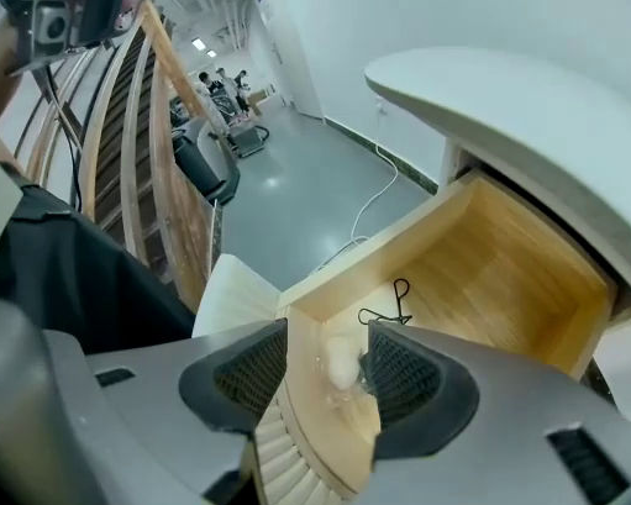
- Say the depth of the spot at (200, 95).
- about 1517 mm
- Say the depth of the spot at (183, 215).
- about 974 mm
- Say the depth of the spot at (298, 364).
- about 179 mm
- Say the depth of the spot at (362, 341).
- about 234 mm
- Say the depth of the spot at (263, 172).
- about 1647 mm
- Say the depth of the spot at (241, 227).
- about 1305 mm
